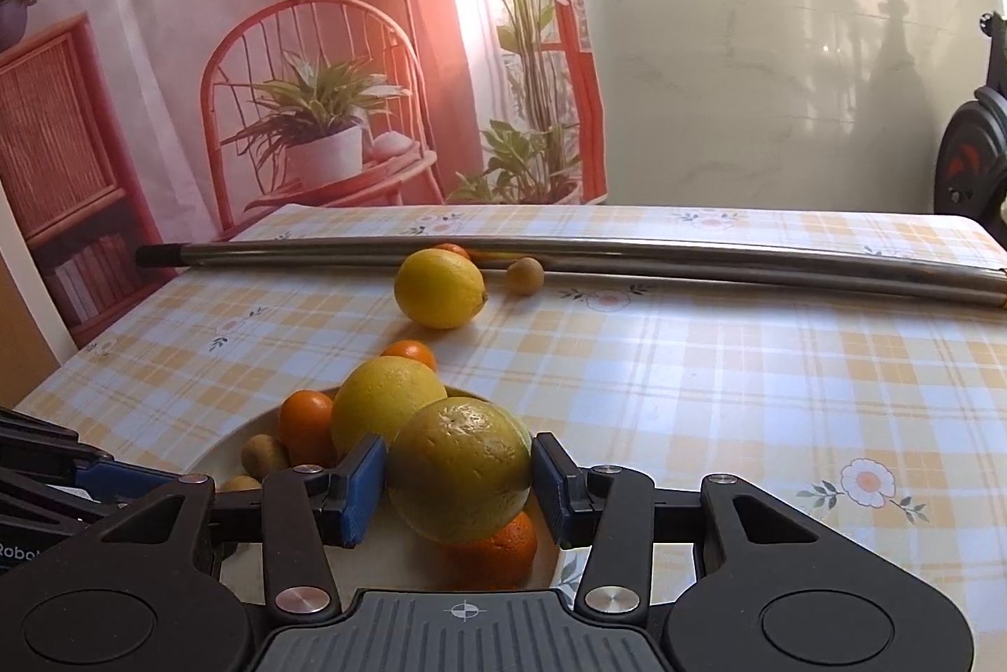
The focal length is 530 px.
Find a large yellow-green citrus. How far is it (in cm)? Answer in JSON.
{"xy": [460, 469], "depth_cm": 12.7}
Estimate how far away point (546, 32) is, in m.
1.023
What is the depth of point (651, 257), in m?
0.358
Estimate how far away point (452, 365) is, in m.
0.334
